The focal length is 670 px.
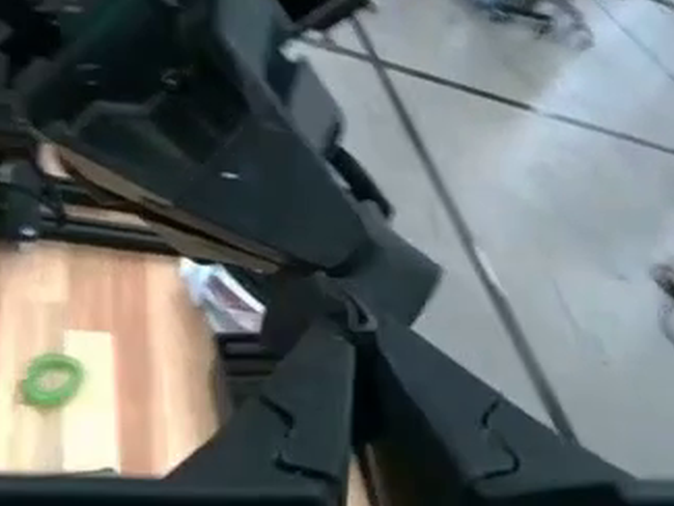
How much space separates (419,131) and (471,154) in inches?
11.03

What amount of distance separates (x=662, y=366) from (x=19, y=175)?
2.631 metres

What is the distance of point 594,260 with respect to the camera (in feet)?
9.918

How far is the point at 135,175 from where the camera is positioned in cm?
13.6

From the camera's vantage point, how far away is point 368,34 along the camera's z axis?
3536 millimetres

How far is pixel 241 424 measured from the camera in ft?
0.225

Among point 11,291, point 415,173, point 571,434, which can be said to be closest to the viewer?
point 11,291

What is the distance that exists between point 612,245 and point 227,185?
3.319m

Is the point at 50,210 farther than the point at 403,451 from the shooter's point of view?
Yes

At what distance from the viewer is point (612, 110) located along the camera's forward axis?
177.20 inches

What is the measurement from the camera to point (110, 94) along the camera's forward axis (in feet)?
0.466

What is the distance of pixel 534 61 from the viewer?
4.469m

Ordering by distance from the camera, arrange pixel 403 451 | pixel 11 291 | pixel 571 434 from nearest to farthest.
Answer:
pixel 403 451, pixel 11 291, pixel 571 434

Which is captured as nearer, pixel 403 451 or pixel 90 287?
pixel 403 451

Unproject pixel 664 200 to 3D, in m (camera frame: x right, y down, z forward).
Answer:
(1.812, -0.298, 3.850)

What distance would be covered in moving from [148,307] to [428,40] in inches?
138.77

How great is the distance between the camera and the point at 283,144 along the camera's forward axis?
0.431 feet

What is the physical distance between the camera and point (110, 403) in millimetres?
567

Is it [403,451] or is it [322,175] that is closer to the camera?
[403,451]

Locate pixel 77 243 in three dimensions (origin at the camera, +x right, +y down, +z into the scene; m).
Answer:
(-0.261, -0.010, 0.661)

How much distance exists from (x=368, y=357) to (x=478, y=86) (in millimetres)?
3840

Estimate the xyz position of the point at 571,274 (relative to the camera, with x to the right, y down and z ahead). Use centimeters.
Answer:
(95.7, 8.6, 284.3)

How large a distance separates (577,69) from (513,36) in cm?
52.6
